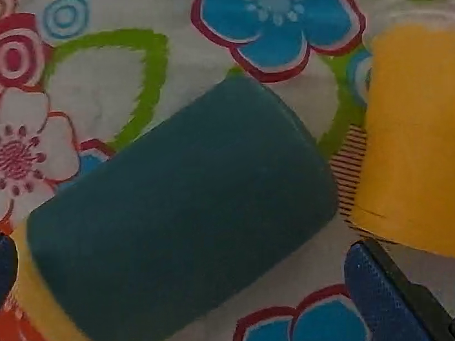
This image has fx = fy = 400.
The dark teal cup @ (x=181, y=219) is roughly 0.06 meters across.
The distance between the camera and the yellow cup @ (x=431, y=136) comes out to 0.11 meters.
